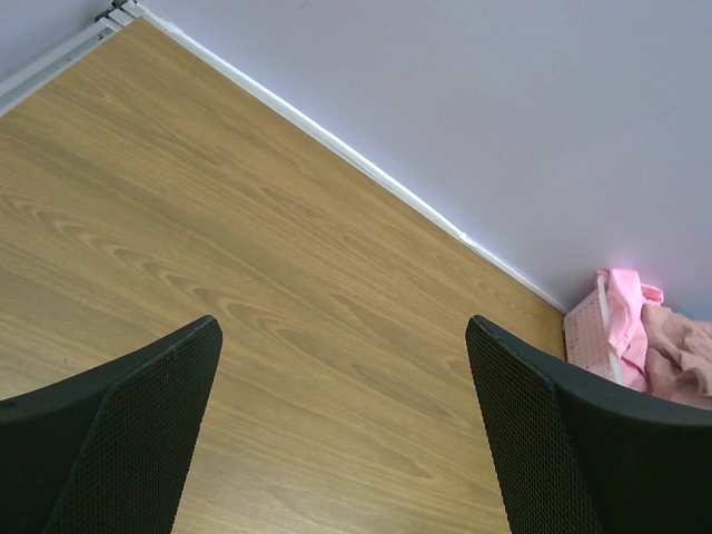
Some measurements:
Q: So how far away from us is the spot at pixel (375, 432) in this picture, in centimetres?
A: 46.4
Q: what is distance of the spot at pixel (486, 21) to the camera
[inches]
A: 20.0
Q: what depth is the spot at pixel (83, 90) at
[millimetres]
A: 451
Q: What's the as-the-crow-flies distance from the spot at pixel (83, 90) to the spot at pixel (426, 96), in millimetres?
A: 408
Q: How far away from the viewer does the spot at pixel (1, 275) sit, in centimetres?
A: 33.4
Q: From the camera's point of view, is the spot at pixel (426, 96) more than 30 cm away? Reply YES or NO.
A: YES
